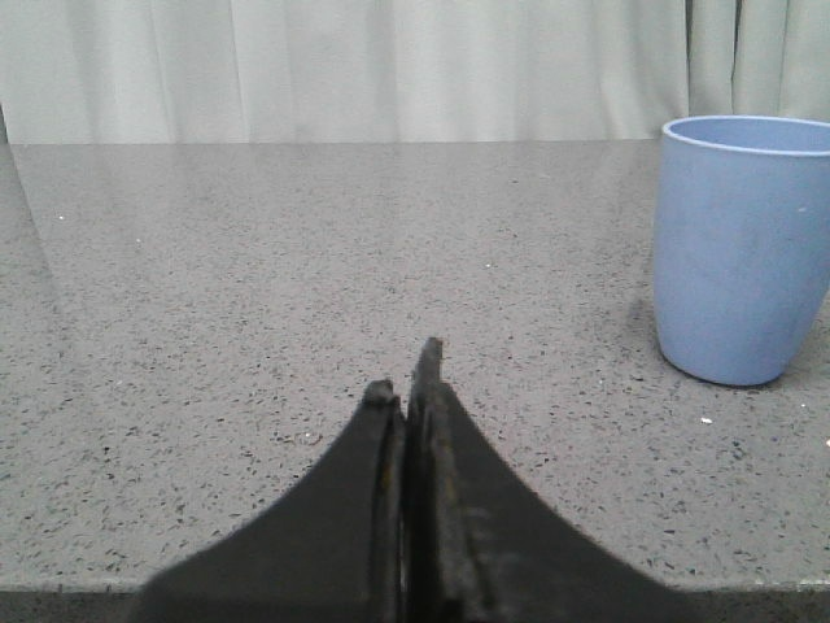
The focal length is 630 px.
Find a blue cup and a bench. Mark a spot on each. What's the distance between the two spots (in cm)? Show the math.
Blue cup: pixel (738, 248), depth ≈ 24.7 cm
Bench: pixel (261, 287), depth ≈ 38.5 cm
Gap across the image ≈ 21.9 cm
Depth gap = 38.5 − 24.7 = 13.8 cm
Straight-line distance = √(gap across the image² + depth gap²) = √(21.9² + 13.8²) = 25.9 cm
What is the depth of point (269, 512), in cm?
7.3
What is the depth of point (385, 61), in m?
0.73
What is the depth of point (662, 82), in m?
0.74
